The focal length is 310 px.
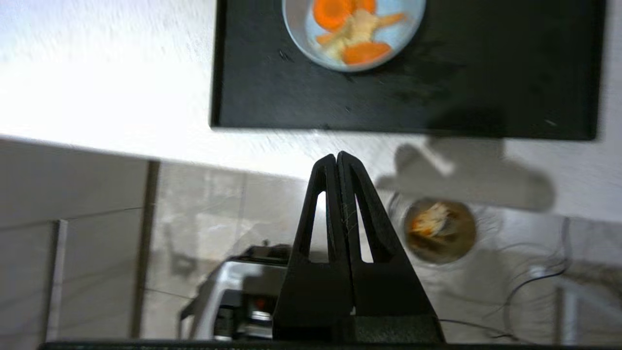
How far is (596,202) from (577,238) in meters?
0.99

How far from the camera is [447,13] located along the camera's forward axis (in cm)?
30.9

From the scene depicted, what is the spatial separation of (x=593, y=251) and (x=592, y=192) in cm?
102.6

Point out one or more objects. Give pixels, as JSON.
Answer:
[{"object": "trash bin", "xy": [440, 230]}]

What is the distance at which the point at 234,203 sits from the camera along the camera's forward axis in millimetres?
1253

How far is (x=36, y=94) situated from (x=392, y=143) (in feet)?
1.45

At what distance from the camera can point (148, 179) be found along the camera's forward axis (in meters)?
1.22

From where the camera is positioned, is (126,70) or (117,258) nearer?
(126,70)

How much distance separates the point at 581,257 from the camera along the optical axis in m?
1.04

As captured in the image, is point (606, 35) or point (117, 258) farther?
point (117, 258)

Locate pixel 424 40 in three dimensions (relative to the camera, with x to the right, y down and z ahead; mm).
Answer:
(112, -137, 313)

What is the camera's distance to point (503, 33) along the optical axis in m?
0.30

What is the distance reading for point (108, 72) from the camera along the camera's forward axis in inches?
14.75

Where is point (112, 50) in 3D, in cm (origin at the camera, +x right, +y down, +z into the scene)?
(-24.1, -15.1, 37.4)

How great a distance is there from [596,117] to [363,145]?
8.37 inches

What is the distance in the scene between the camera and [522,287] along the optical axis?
1074 millimetres

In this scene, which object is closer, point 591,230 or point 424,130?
point 424,130

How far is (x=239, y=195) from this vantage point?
4.102 ft
